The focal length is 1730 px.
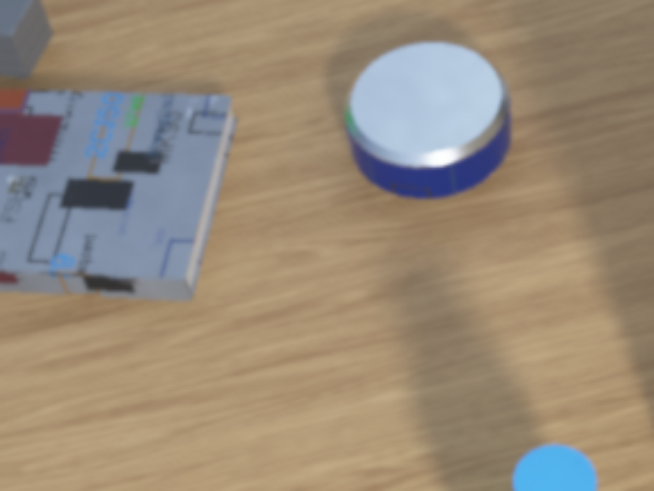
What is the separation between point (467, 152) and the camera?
86.8 centimetres

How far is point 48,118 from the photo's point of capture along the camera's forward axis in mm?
941

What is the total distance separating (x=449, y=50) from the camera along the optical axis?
2.982 feet

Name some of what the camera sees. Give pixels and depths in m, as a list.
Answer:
- can [428, 121]: 0.881 m
- book [48, 193]: 0.908 m

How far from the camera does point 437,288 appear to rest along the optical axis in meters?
0.859
